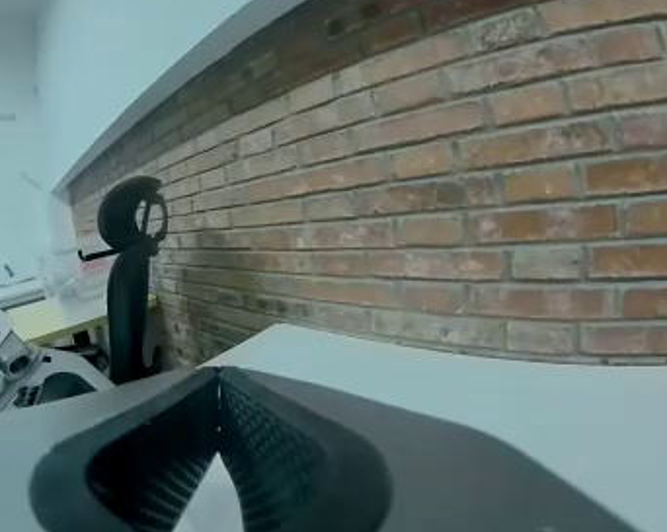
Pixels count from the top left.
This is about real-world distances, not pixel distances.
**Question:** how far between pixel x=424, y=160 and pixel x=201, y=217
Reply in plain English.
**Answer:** distance from pixel x=424, y=160 to pixel x=201, y=217 is roughly 61.9 cm

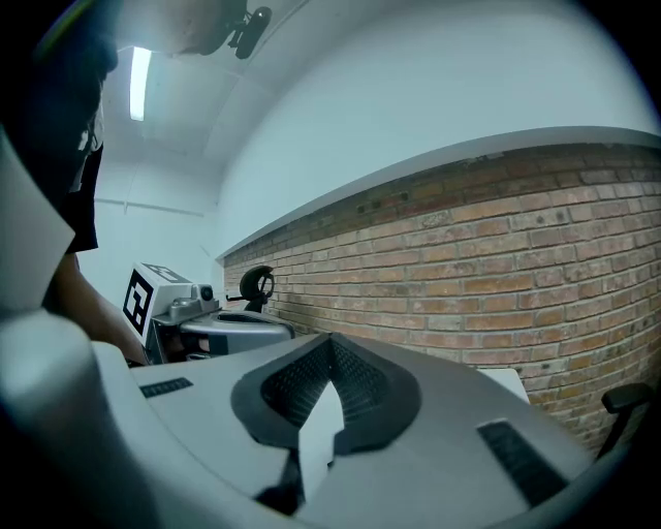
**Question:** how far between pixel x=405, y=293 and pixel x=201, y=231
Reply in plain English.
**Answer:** distance from pixel x=405, y=293 to pixel x=201, y=231 is roughly 270.5 cm

